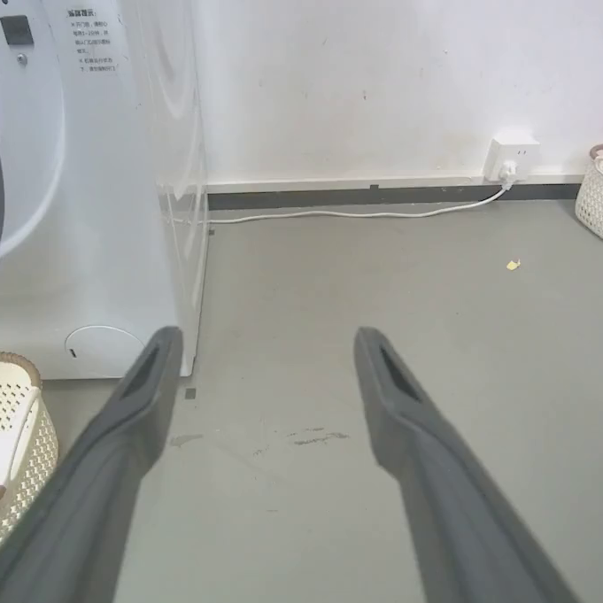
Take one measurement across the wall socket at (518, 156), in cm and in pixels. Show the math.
True span ≈ 11.1 cm
Edges: (488, 156), (537, 156)
Apparent span = 537 - 488 = 49 px
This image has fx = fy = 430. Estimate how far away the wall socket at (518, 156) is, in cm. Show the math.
Depth = focal length × true span / apparent span = 430 × 11.1 / 49 = 97.4 cm
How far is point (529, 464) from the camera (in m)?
0.58
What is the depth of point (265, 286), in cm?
87.0
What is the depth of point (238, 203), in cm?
107.0
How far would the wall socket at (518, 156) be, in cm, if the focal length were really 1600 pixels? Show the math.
Depth = focal length × true span / apparent span = 1600 × 11.1 / 49 = 362.4 cm
